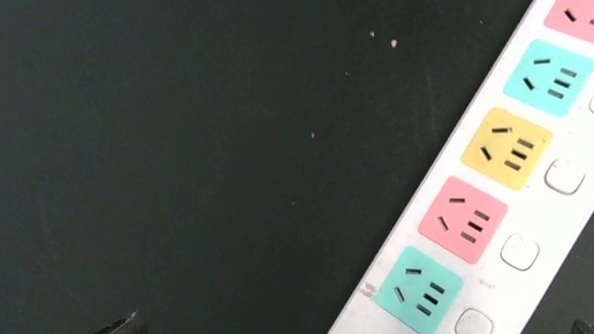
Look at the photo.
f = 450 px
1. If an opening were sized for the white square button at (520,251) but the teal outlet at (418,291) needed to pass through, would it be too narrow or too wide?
too narrow
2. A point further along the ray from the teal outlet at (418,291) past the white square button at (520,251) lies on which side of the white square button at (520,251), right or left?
right
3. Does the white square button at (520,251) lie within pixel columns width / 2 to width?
yes
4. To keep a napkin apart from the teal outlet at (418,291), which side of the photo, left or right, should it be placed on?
left
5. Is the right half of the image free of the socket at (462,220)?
no
